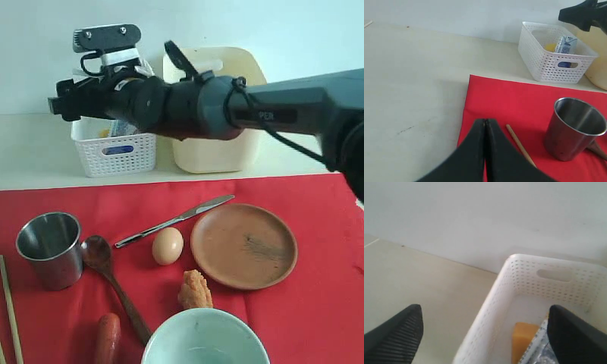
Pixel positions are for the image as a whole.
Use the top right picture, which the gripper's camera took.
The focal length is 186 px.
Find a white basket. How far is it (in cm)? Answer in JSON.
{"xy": [555, 57], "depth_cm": 44.1}
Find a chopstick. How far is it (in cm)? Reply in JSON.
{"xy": [520, 144], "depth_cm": 31.3}
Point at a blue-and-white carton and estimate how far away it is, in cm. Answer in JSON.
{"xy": [565, 43], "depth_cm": 50.2}
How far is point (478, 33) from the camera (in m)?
0.658
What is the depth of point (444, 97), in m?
0.389
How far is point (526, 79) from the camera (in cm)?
49.0
